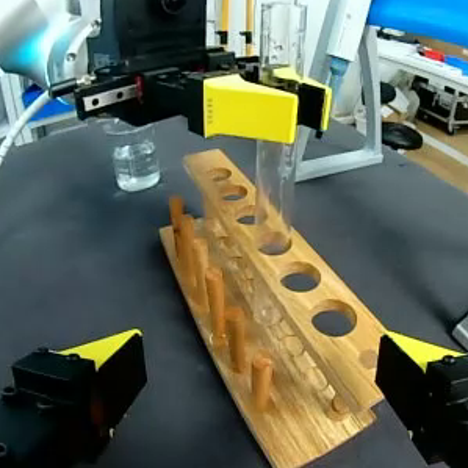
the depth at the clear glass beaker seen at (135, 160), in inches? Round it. about 15 inches
